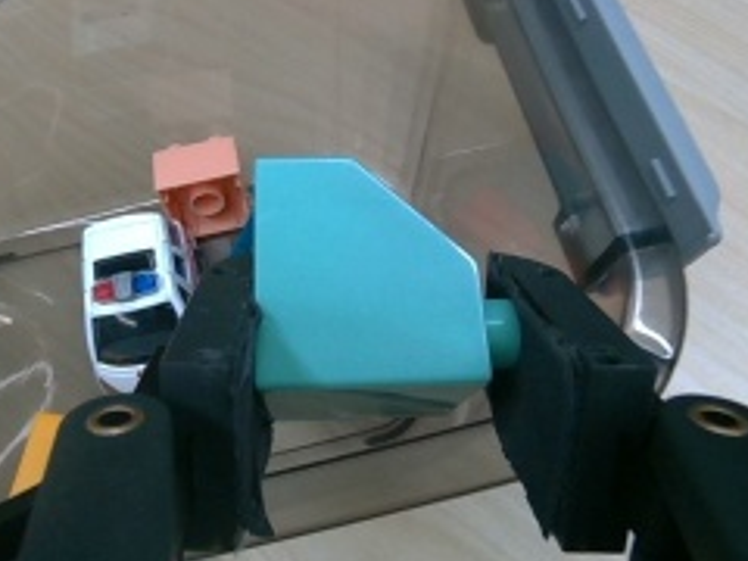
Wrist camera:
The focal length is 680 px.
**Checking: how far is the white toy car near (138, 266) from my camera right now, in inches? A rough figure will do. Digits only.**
9

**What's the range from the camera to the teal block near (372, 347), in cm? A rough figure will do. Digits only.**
8

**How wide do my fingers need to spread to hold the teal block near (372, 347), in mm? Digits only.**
28

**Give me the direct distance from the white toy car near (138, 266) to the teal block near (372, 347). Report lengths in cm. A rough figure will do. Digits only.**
15

